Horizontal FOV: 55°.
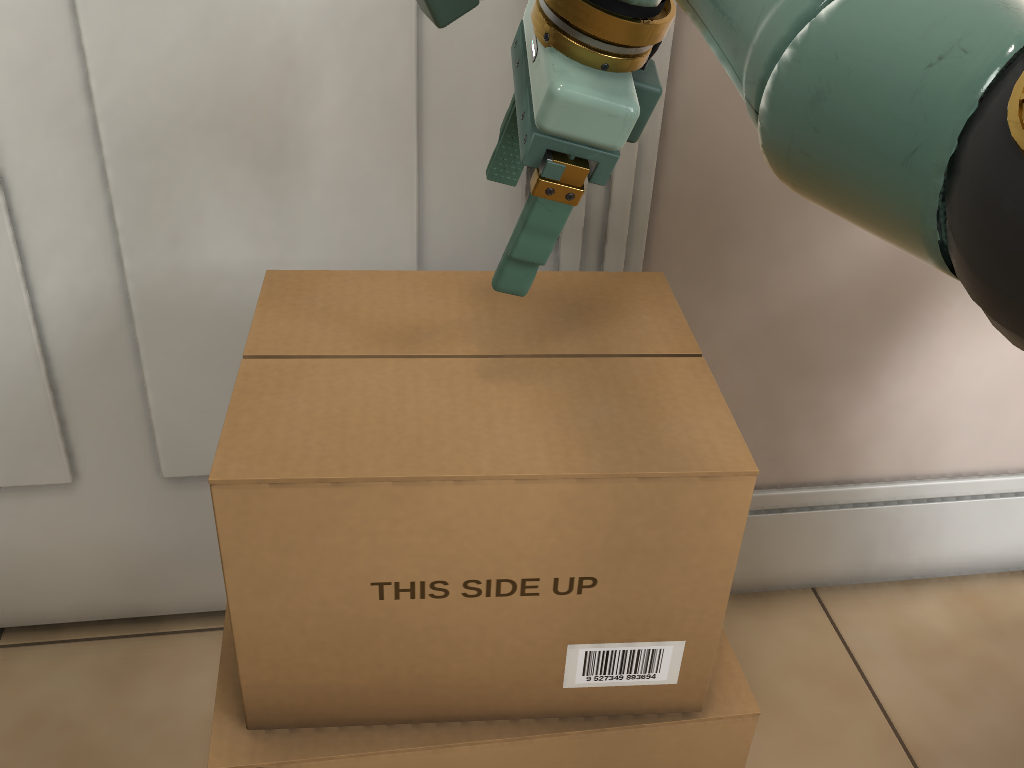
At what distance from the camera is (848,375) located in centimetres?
100.7

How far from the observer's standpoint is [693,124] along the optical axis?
0.832 metres

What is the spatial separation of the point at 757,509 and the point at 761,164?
39.8 centimetres

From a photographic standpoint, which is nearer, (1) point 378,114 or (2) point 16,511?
(1) point 378,114

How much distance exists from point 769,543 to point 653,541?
1.895 feet

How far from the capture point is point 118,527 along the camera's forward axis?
0.981 meters

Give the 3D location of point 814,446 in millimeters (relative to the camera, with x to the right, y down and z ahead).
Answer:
(326, 67, 1053)

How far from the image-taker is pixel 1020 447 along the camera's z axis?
3.616 ft

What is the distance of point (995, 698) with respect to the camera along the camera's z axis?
1.025 meters

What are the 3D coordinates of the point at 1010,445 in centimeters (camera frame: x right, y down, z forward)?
(56.0, 6.9, 109.8)

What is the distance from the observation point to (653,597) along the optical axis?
592mm

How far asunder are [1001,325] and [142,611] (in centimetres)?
98.9

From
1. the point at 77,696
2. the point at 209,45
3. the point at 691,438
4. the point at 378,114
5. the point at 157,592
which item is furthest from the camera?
the point at 157,592

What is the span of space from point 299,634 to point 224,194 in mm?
394

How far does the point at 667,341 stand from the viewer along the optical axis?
663 millimetres

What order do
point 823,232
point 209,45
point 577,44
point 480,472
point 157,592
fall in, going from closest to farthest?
point 577,44, point 480,472, point 209,45, point 823,232, point 157,592

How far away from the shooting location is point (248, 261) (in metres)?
0.841

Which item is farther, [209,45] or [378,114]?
[378,114]

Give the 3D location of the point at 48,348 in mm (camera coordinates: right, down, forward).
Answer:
(-410, -31, 864)

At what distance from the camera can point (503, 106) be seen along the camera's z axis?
0.811 meters

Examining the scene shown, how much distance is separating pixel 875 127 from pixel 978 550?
1.045 meters

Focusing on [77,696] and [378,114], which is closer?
[378,114]

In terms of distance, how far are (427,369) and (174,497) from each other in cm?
46.8
